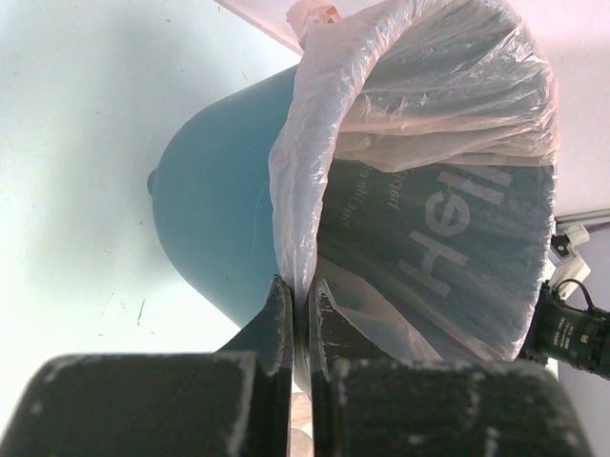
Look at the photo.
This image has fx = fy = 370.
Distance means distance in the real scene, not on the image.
need distance point (47, 151) to point (145, 188)
0.089 metres
Straight-line distance, point (584, 346) to point (463, 143)?
0.251 metres
At what distance from the camera does point (123, 287) appear?
0.357 metres
depth of point (463, 143)
0.268 metres
In the actual world, point (133, 180) is how far from point (41, 64)?
0.133 metres
Give me the depth of point (133, 180).
0.378 metres
What's the distance from my viewpoint to point (584, 346)?
0.358 metres
